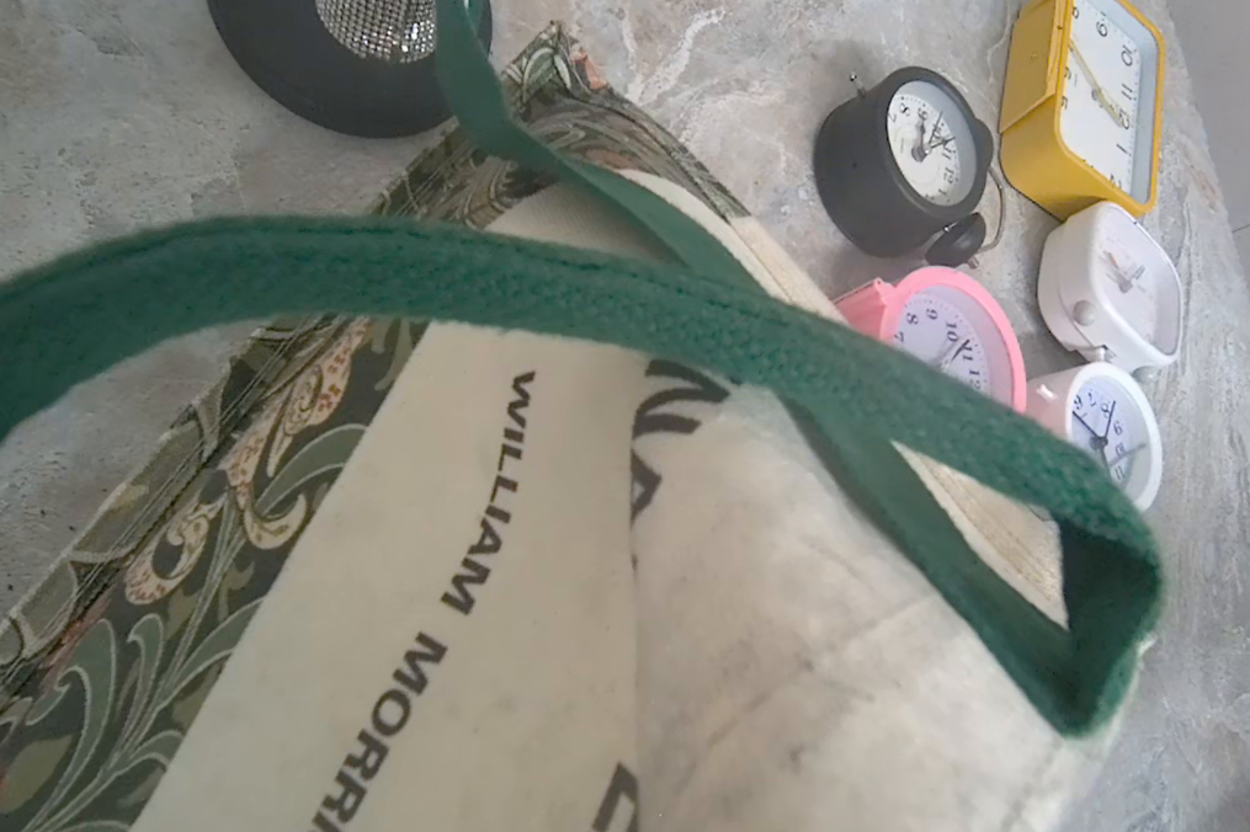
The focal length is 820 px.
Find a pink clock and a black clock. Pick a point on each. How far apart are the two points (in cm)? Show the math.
Pink clock: pixel (934, 309), depth ≈ 44.2 cm
Black clock: pixel (900, 140), depth ≈ 44.5 cm
Difference across the image ≈ 8.8 cm
Depth difference = 44.5 - 44.2 = 0.3 cm
Total distance = √(difference across the image² + depth difference²) = √(8.8² + 0.3²) = 8.8 cm
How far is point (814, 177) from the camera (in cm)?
45.2
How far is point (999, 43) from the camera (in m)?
0.554
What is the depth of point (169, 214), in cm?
30.0
